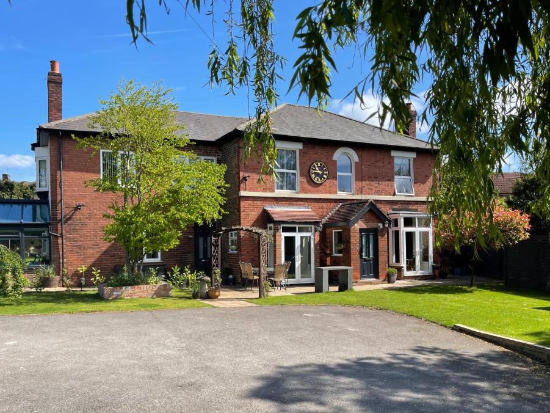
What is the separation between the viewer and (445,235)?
59.5ft

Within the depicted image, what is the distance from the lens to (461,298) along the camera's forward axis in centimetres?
1442

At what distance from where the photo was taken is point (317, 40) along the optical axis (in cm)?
383

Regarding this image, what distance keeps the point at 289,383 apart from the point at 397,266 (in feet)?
49.2

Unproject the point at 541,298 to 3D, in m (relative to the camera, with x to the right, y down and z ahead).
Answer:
(8.31, 2.86, 14.48)

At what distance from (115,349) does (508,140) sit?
6667mm

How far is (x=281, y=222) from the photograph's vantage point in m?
17.9

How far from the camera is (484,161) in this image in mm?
4730

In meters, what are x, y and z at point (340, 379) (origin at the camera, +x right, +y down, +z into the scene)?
(0.87, 2.30, 6.10)

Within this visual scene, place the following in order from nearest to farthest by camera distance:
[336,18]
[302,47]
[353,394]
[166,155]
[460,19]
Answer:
[336,18]
[302,47]
[460,19]
[353,394]
[166,155]

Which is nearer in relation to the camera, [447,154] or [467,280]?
[447,154]

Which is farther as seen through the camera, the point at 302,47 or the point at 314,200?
the point at 314,200

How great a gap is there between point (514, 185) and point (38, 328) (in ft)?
76.5

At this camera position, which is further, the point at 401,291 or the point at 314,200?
the point at 314,200

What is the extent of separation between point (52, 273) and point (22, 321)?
722 cm

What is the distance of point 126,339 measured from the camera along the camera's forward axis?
27.6 feet

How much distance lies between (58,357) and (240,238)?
11.0 meters

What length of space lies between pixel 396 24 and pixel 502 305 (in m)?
11.7

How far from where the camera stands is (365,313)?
460 inches

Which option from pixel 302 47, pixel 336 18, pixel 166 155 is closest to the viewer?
pixel 336 18

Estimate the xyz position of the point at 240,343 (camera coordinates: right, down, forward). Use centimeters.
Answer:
(-63, 245, 821)

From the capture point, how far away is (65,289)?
1658 centimetres

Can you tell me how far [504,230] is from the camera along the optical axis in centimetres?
1617
